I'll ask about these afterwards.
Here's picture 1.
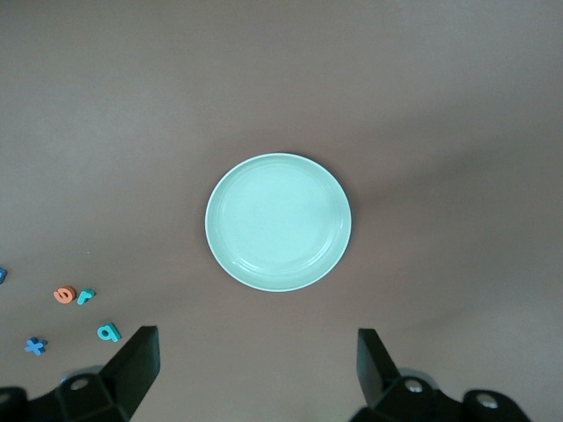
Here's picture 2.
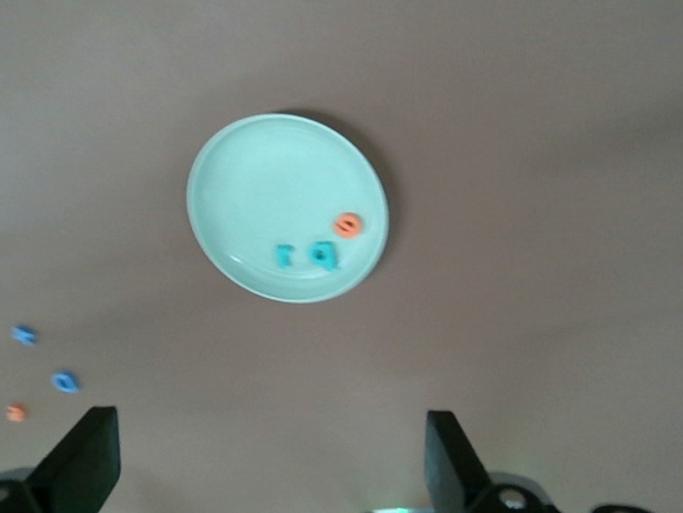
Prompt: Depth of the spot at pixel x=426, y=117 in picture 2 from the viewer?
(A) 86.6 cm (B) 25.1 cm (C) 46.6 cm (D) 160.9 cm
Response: (C) 46.6 cm

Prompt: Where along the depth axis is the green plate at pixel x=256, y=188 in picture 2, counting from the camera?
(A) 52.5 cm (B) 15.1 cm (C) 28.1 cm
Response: (A) 52.5 cm

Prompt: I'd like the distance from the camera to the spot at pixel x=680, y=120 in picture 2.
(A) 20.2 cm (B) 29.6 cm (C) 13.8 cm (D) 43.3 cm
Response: (D) 43.3 cm

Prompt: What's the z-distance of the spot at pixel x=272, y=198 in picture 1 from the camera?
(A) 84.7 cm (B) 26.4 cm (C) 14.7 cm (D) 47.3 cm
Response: (D) 47.3 cm

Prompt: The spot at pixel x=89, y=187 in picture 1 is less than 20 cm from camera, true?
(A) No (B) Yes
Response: (A) No

